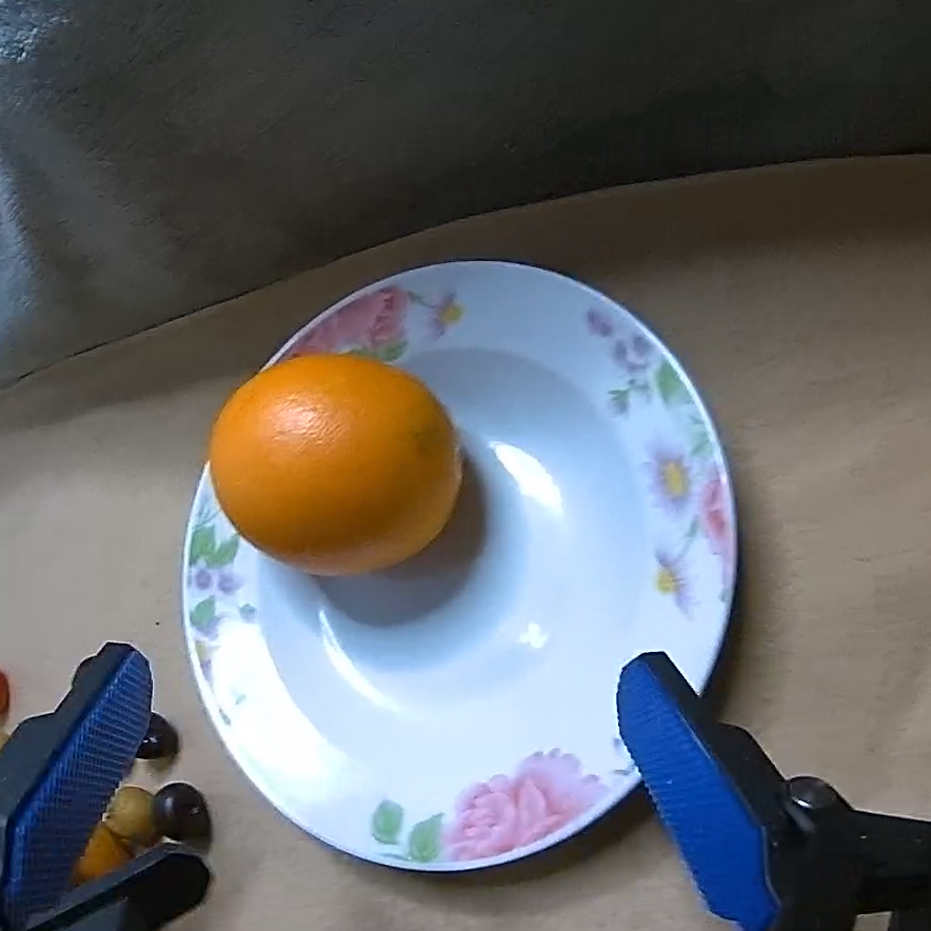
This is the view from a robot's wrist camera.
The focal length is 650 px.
**Question:** Starting at the flowered plate near [424, 715] in the picture, would you move down or up to reach the large orange near [336, 468]?
**Answer:** up

**Question:** Is the large orange near [336, 468] narrow enough to fit between gripper fingers that open to 200 millimetres? Reply YES or NO.
**Answer:** YES

